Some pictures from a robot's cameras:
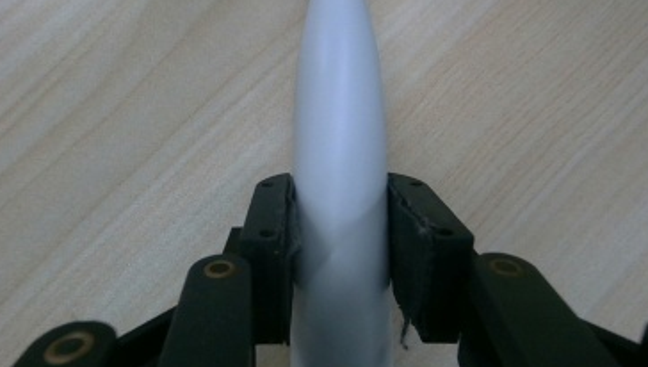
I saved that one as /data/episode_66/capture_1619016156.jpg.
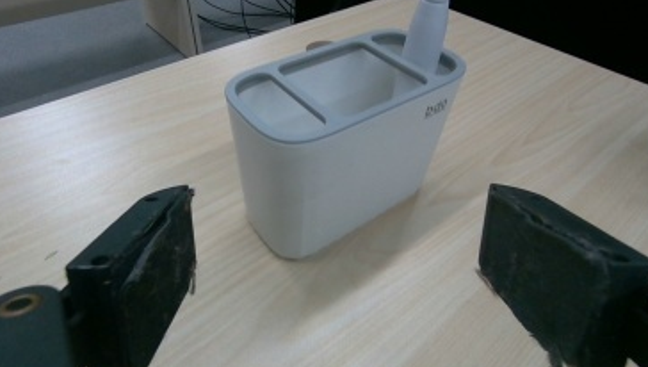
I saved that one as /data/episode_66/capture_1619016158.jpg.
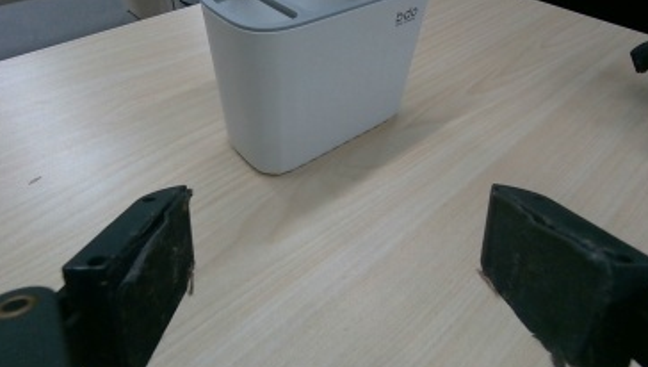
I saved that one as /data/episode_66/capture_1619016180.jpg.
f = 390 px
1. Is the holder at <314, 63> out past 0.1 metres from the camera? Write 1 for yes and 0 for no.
1
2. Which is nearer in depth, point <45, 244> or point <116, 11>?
point <45, 244>
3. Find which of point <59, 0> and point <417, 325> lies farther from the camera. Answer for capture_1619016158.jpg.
Point <59, 0> is further.
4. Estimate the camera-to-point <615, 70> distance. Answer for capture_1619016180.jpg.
Somewhere near 0.413 metres.
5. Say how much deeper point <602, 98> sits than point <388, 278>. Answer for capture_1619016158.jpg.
Point <602, 98> is farther by 0.181 metres.
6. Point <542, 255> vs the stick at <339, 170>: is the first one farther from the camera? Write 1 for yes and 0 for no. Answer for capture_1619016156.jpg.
1
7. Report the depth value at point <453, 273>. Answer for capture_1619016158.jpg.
The camera is 0.275 metres from point <453, 273>.
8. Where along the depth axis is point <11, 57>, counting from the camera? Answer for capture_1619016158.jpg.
Close to 1.657 metres.
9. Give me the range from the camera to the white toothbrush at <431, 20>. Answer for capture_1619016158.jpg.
0.231 metres.
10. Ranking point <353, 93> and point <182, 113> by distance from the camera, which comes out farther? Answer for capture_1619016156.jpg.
Point <182, 113> sits farther back.
